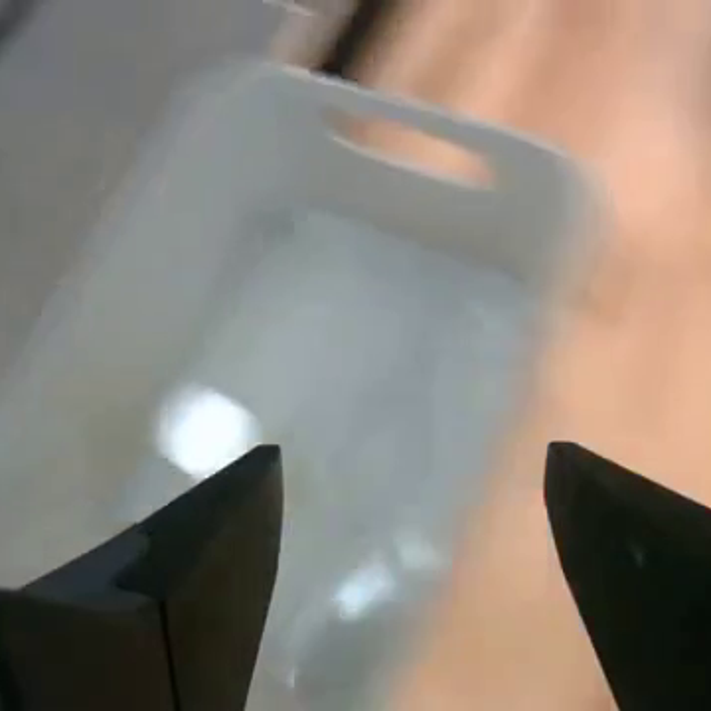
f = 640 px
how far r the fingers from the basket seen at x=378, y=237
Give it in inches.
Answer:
7.3 inches
